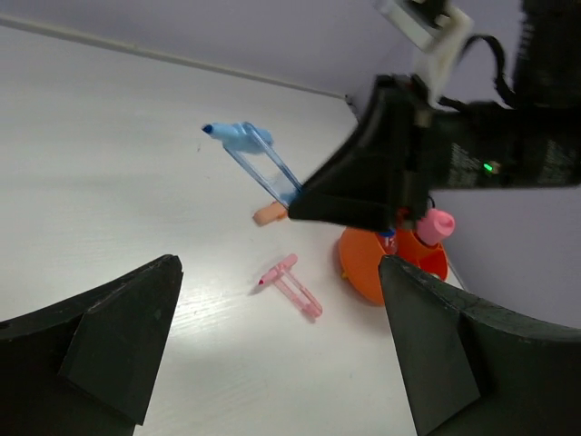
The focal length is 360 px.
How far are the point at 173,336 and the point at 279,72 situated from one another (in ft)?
2.001

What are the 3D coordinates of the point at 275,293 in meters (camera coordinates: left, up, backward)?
(0.022, -0.088, -0.444)

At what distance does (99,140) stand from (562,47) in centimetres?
45.1

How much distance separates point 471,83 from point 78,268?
75.4 cm

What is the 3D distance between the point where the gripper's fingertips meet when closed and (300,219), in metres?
0.127

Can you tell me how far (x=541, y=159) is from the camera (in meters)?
0.222

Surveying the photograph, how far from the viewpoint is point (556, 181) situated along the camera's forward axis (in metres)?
0.228

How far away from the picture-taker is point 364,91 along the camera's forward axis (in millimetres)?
911

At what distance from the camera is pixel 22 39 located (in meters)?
0.455

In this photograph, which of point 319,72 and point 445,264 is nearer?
point 445,264

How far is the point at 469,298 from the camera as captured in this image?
95 millimetres

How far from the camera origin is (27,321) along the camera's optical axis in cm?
8.0

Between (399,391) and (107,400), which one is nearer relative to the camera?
(107,400)

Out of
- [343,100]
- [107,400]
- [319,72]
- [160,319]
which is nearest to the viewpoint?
[107,400]

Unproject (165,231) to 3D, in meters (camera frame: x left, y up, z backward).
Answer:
(0.147, -0.009, -0.409)

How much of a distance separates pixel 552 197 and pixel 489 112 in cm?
52.2

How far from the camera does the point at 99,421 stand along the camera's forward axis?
0.290 ft

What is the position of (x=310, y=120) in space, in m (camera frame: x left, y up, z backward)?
(-0.035, 0.212, -0.734)

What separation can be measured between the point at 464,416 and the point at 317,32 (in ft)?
2.525

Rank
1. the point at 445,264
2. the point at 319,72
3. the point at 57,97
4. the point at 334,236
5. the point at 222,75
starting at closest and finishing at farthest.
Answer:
the point at 57,97, the point at 445,264, the point at 334,236, the point at 222,75, the point at 319,72

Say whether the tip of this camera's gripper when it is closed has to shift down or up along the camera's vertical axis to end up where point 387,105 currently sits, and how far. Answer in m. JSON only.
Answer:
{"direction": "up", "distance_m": 0.088}

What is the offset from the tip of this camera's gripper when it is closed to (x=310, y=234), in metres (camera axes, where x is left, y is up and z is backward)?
(-0.033, -0.001, -0.389)

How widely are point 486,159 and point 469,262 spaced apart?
0.583 m

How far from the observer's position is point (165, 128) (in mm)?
499

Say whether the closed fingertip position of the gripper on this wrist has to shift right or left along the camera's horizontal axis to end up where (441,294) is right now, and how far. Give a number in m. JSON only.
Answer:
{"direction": "right", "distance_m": 0.046}

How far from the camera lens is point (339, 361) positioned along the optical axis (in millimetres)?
439

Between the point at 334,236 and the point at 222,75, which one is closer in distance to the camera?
the point at 334,236
